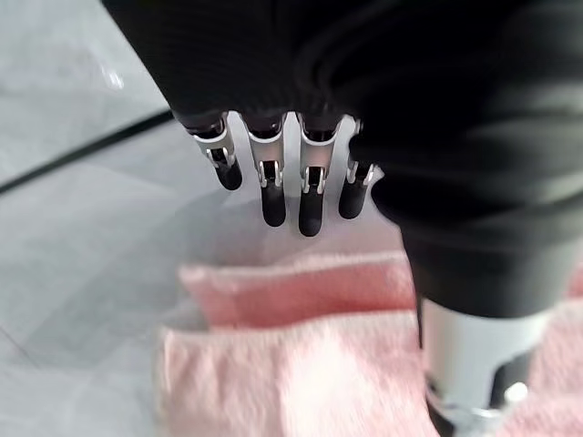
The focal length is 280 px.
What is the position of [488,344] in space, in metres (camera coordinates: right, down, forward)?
(0.042, 0.024, 0.064)

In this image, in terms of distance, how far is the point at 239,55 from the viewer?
0.204 feet

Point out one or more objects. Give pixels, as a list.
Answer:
- towel [301, 365]

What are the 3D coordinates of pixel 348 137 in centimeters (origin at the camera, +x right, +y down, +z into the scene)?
(3.3, -6.5, 18.9)

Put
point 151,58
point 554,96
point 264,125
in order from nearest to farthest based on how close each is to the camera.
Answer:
point 554,96 → point 151,58 → point 264,125

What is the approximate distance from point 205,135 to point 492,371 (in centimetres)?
12.2

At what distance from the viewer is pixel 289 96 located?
7.6cm

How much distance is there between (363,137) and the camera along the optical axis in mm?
66

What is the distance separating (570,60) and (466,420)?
0.287 ft

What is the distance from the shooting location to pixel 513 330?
0.060 metres

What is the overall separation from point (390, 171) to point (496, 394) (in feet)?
0.203

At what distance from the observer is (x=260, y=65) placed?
2.54 inches

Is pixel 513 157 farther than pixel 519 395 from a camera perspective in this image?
No

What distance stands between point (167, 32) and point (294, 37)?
0.090 ft

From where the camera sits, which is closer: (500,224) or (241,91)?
(500,224)

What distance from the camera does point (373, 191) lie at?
7.5 centimetres

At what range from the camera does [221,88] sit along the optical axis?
73mm

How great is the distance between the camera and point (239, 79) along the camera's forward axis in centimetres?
6.9
